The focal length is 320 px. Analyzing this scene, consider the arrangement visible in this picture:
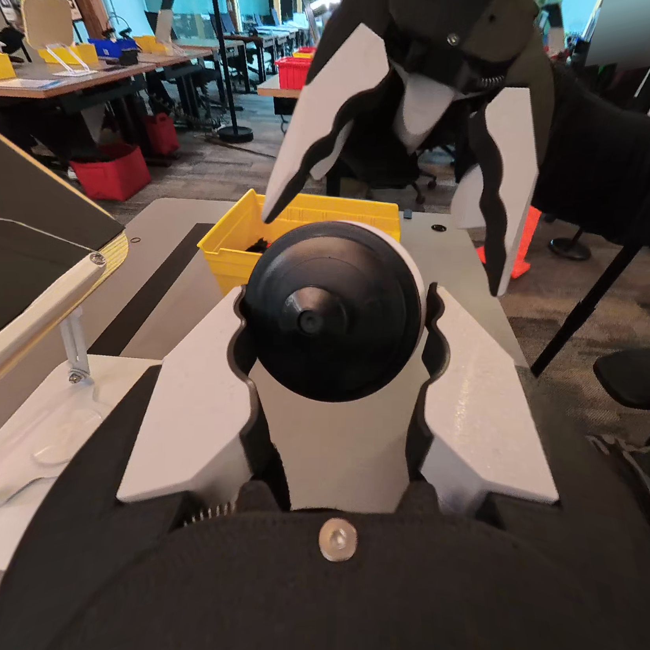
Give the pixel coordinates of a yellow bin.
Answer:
(330, 212)

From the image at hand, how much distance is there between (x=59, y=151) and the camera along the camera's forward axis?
218.9 cm

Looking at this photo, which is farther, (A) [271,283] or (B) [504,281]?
(B) [504,281]

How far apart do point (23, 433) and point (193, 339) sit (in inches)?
15.99

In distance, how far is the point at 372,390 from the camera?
0.380ft

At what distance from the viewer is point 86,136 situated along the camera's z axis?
2.308 meters

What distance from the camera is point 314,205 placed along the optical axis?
23.47 inches

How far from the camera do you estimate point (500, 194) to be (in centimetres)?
14.8

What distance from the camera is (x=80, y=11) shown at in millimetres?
3161

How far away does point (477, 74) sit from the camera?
0.150m

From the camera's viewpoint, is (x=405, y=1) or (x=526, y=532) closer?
(x=526, y=532)

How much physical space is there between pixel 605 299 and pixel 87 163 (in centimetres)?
327.9

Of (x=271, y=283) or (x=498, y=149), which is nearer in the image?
(x=271, y=283)

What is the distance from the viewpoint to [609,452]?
392 mm

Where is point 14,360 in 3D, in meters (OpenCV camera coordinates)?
(-0.229, 0.026, 0.247)

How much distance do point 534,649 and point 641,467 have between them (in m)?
0.503

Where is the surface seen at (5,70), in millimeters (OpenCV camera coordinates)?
(-1740, -1397, 1794)

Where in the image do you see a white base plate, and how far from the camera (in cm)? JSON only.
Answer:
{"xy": [44, 432], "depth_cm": 35.8}

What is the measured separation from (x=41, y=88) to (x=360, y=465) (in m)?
2.382
